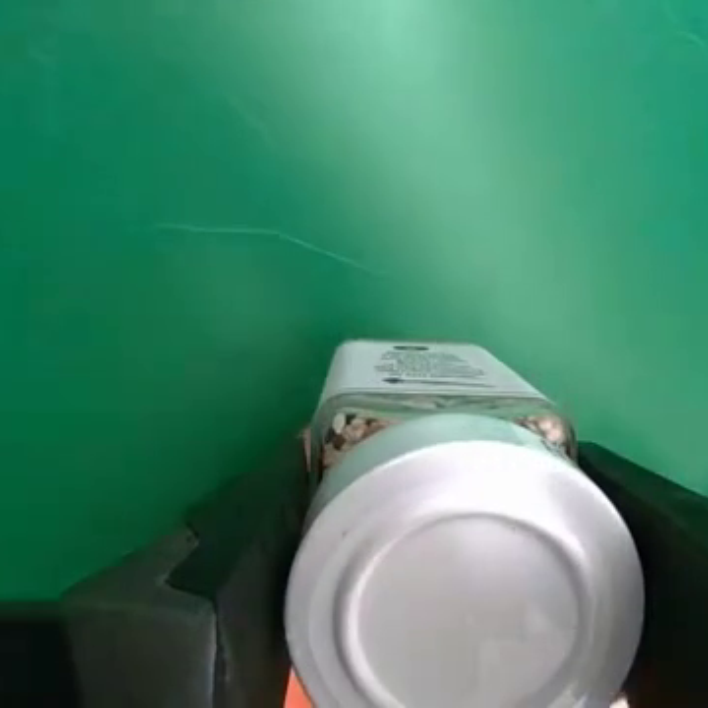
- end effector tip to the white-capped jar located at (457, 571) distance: 0.04 m
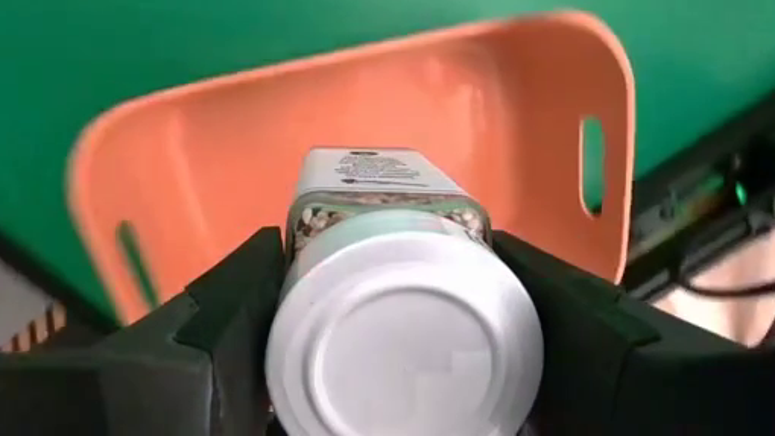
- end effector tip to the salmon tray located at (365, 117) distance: 0.15 m
